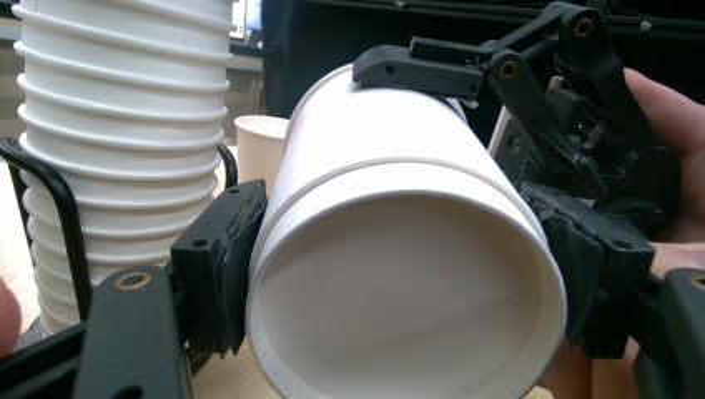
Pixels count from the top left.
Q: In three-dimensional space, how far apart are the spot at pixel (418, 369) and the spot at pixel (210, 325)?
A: They're about 5.0 centimeters apart.
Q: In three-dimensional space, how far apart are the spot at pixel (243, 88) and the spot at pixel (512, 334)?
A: They're about 196.8 centimeters apart.
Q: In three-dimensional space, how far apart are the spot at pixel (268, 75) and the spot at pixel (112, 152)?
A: They're about 156.7 centimeters apart.
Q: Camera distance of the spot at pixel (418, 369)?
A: Depth: 8.7 centimeters.
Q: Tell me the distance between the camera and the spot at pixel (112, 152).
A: 14.9 centimeters.
